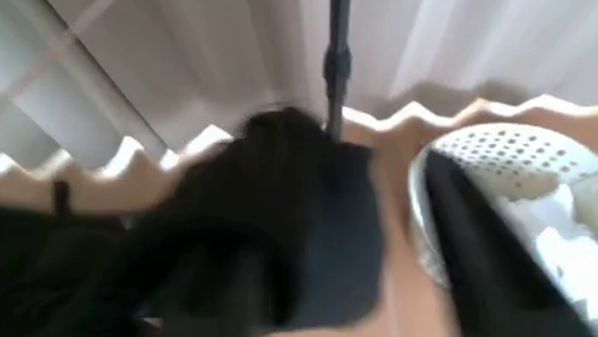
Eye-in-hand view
Q1. Along the viewing direction, how far away is point (115, 86)?
A1. Approximately 101.6 cm

Q2. Tell me the distance from the viewpoint to point (448, 91).
A2. Approximately 123.1 cm

Q3. which is deeper point (138, 28) or point (404, 63)
A3. Point (404, 63)

